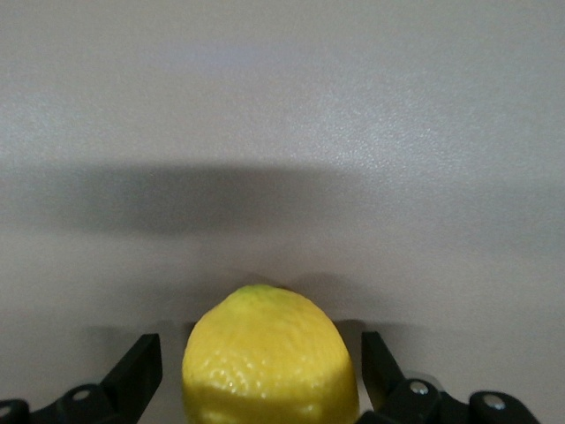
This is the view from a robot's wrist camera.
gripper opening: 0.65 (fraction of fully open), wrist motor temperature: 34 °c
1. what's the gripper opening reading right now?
0.65 of fully open
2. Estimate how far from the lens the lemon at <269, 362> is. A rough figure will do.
11 centimetres
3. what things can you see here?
there's a yellow lemon, two black gripper fingers and a plain greyish surface.
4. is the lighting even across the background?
no, there are soft shadows and some brighter shiny patches.
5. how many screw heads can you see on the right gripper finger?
two
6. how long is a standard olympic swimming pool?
it's 50 metres long.
